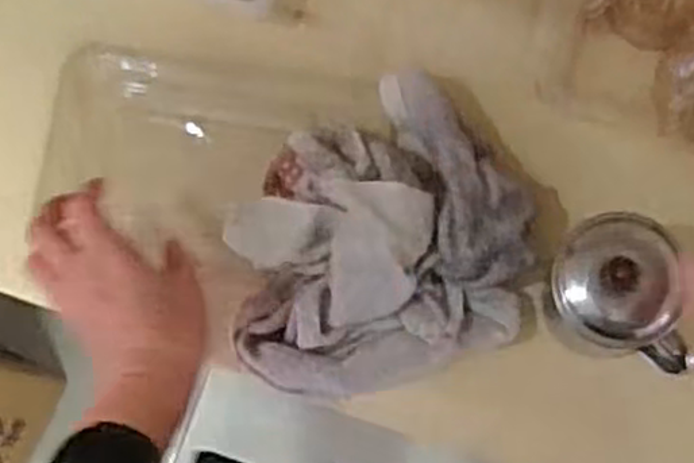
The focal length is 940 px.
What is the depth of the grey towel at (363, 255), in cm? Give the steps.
Endpoints: (385, 76), (385, 390)
True size ≈ 20.1 cm
Apparent size = 390 - 76 = 314 px
Distance = focal length × true size / apparent size = 940 × 20.1 / 314 = 60.2 cm
